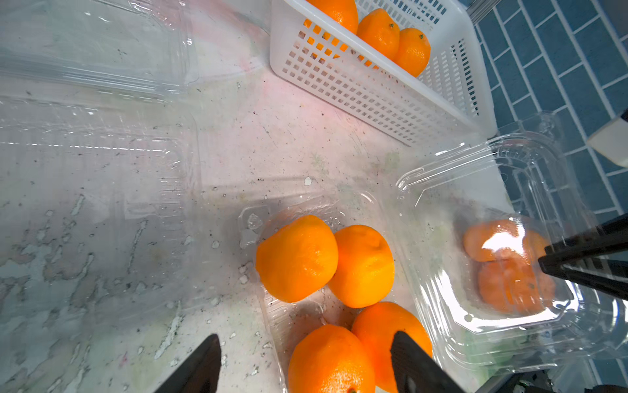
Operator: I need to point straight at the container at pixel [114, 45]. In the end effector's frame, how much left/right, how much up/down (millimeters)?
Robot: Left: 186 mm, up: 125 mm
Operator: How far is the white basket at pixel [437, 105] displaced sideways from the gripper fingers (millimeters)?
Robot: Right: 169 mm
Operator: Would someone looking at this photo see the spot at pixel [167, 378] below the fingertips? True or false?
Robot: True
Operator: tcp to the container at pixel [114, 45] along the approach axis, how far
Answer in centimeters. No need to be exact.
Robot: 20 cm
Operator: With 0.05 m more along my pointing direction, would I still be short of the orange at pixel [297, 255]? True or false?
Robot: True
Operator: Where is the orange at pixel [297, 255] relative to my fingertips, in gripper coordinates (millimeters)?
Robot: Left: 7 mm, down: 20 mm, forward: 76 mm
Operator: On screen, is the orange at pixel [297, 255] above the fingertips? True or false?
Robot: True
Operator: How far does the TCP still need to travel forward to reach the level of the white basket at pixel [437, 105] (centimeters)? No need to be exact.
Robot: 25 cm
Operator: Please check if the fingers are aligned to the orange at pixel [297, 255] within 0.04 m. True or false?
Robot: True
